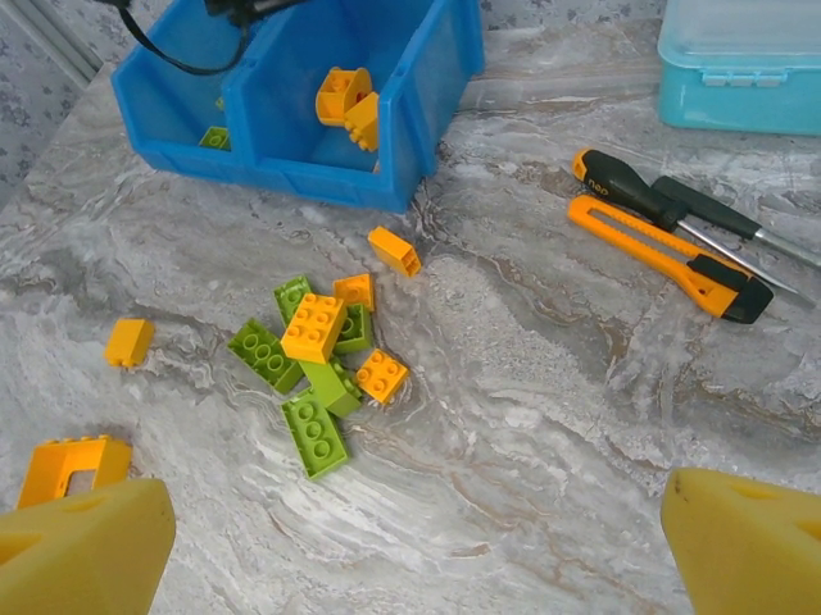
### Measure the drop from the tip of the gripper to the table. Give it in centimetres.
25.2 cm.

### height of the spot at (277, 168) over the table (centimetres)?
5.6 cm.

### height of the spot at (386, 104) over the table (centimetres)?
11.1 cm.

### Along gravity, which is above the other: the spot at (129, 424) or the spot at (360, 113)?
The spot at (360, 113).

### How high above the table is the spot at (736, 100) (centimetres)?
3.8 cm.

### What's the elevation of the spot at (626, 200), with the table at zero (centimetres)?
1.8 cm.

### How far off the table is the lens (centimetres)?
34.8 cm.

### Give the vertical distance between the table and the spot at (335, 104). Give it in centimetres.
4.1 cm.

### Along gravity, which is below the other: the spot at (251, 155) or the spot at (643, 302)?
The spot at (643, 302).

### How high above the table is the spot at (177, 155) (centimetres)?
5.5 cm.

